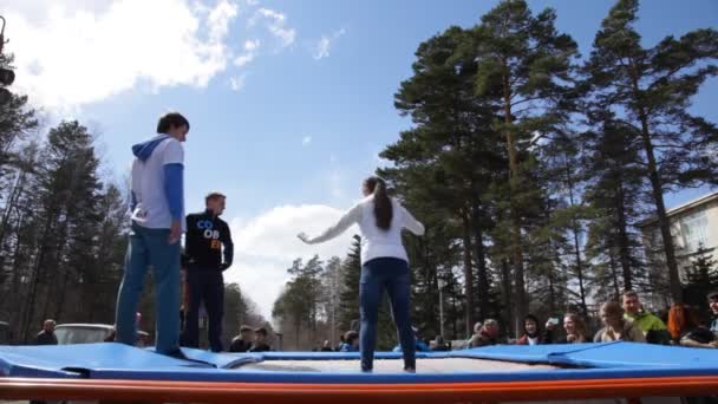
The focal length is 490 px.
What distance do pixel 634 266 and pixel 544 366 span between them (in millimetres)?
26961

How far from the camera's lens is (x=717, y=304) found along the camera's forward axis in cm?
549

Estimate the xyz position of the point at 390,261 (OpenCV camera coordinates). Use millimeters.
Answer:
(218, 416, 3426)

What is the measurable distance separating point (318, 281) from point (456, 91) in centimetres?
4418

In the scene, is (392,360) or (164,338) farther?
(392,360)

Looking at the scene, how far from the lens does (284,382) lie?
70.6 inches

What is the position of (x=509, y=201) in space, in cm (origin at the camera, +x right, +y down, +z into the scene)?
(596, -2, 1947)

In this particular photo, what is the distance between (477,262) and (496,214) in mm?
2991

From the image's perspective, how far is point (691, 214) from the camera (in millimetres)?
41281

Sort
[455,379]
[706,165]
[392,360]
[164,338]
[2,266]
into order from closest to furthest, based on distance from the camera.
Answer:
[455,379] < [164,338] < [392,360] < [706,165] < [2,266]

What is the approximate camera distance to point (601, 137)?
2130 cm

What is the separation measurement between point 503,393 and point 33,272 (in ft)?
108

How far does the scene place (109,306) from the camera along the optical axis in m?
31.1

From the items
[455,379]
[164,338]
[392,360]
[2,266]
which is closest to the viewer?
[455,379]

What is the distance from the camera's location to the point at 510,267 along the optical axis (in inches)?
875

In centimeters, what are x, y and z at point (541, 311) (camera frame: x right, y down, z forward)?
(1279, 766, 3447)

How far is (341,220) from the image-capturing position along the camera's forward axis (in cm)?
364

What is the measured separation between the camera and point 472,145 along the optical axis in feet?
75.0

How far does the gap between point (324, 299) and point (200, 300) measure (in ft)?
198

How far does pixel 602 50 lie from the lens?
21.3m

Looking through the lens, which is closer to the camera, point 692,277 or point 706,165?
point 706,165

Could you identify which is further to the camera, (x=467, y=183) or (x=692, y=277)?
(x=692, y=277)

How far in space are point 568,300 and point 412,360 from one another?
3246 centimetres
